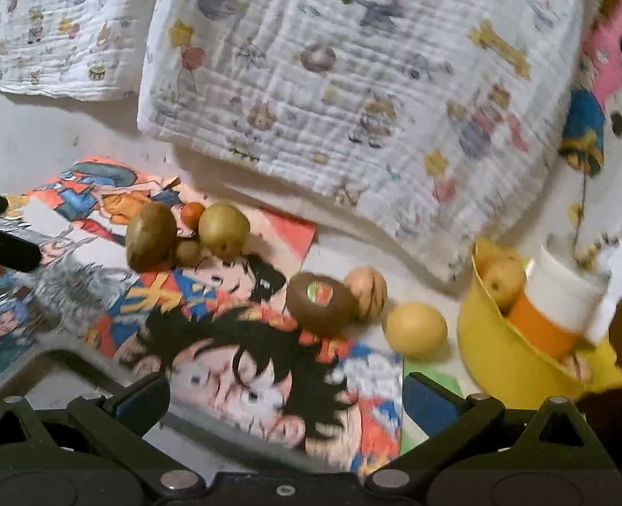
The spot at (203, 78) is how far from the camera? Approximately 34.6 cm.
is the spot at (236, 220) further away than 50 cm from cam No.
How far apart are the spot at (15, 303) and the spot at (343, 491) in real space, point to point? Approximately 31.7 cm.
